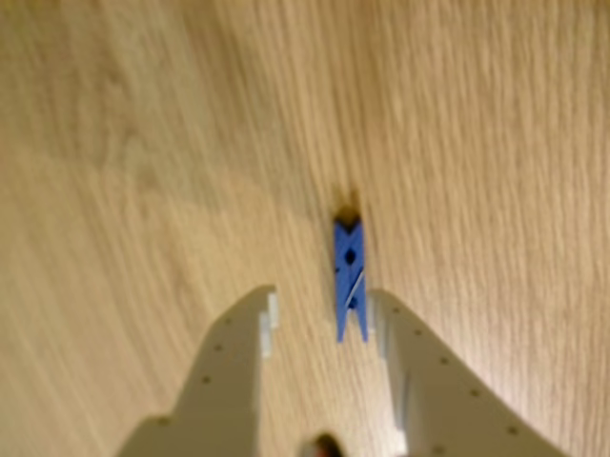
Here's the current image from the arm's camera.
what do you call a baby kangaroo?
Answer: a joey
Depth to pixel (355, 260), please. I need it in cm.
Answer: 15.0 cm.
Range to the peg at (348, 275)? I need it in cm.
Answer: 15.2 cm.
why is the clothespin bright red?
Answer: it isn't red, the clothespin is blue.
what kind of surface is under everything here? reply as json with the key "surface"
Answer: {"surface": "wood grain"}
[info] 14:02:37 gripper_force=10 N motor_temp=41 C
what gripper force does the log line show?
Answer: the log line shows a gripper force of 10 N.
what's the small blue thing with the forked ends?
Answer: it's a clothespin.
